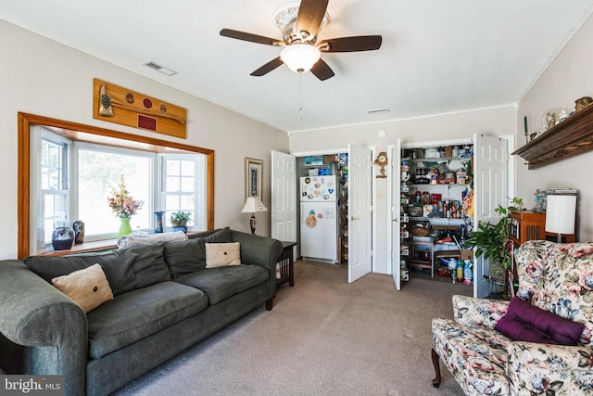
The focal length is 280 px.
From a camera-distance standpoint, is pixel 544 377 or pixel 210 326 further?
pixel 210 326

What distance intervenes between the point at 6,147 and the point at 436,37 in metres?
3.28

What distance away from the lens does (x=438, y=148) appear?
4.53 m

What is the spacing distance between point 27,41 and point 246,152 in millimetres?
2493

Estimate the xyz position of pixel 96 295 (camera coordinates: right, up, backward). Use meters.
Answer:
(-1.40, -0.68, -1.96)

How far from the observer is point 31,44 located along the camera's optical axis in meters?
2.11

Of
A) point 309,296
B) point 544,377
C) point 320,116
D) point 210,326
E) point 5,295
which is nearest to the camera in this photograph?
point 544,377

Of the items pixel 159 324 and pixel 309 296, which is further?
pixel 309 296

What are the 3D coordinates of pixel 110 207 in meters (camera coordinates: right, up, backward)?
(-1.98, -0.10, -2.98)

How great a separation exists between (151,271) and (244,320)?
3.35ft

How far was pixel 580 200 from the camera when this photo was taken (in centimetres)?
203

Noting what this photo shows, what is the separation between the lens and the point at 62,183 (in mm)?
2604

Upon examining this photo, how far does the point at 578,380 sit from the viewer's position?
1.18m

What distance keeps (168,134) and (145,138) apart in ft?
0.87

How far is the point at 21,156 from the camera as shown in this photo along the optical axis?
2066 mm

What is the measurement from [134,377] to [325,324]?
5.36 ft

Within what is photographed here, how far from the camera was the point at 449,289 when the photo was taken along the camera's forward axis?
3.78m

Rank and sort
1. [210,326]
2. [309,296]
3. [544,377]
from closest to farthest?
[544,377] → [210,326] → [309,296]

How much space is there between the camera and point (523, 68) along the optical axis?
2.66m

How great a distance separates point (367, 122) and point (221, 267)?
3.22 metres

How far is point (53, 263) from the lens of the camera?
2006 mm

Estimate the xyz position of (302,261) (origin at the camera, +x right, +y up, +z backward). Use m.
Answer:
(0.11, -1.21, -5.28)

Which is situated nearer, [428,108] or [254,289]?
[254,289]
